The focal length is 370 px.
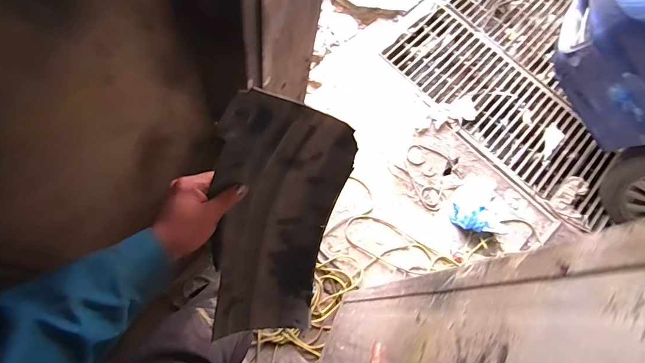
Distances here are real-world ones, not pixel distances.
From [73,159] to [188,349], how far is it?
481 millimetres

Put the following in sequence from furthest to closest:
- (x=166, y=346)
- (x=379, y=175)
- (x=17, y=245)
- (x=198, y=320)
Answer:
(x=379, y=175), (x=17, y=245), (x=198, y=320), (x=166, y=346)

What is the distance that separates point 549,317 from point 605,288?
0.065 meters

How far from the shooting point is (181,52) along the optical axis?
2.892 ft

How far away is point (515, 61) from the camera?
2026 millimetres

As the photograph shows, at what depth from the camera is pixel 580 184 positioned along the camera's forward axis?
1.803 m

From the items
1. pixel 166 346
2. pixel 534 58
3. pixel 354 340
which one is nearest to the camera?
pixel 166 346

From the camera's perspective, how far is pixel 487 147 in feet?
6.095

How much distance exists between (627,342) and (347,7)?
2192 mm

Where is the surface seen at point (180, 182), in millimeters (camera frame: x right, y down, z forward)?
(-184, 2, 483)

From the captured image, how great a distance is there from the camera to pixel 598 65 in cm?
164.3

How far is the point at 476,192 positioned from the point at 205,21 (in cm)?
138.1

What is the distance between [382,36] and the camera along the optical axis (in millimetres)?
2004

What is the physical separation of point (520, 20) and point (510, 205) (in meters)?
1.133

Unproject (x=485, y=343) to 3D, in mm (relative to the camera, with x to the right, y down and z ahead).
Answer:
(198, 196, 449)

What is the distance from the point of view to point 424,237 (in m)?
1.652

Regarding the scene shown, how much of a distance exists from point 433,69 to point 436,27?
261mm

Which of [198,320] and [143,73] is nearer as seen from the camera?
[198,320]

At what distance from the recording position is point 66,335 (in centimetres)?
37.5

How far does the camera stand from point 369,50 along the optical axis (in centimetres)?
195.8

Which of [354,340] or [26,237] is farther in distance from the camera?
[354,340]

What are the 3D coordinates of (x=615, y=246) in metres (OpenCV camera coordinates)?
(0.257, 0.057, 0.324)

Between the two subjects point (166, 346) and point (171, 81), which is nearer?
point (166, 346)
